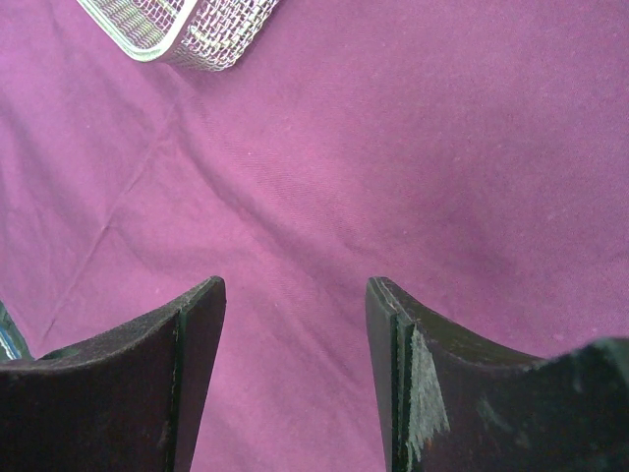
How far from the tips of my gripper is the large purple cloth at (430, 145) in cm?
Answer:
Estimated at 12.4cm.
